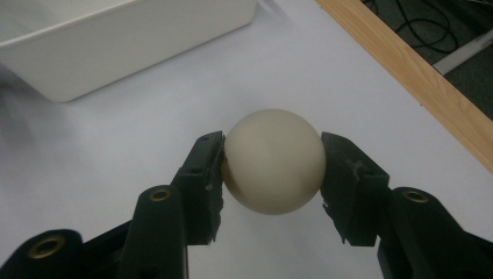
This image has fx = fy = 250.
In this image, is the cream ball narrower than 2.2 inches?
[A] No
[B] Yes
Answer: B
What distance is the white bin from the camera at?
[A] 9.1 inches
[B] 4.3 inches
Answer: A
For this image, determine the depth of the white table sheet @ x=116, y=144.
[A] 10.2 inches
[B] 6.1 inches
[C] 3.7 inches
[D] 17.1 inches
Answer: A
